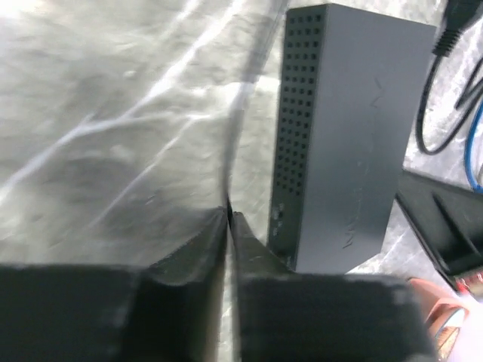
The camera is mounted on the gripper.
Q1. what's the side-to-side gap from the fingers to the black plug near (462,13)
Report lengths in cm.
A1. 16.6 cm to the right or so.

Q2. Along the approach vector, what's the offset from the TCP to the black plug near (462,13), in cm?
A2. Something like 15.3 cm.

